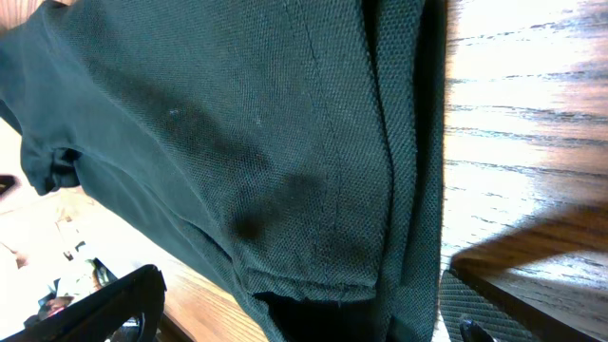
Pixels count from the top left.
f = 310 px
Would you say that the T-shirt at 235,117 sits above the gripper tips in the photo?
yes

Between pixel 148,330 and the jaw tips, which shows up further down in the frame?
pixel 148,330

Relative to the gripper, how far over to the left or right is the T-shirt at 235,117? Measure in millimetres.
24 to the left

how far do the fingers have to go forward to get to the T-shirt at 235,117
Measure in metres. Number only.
0.035

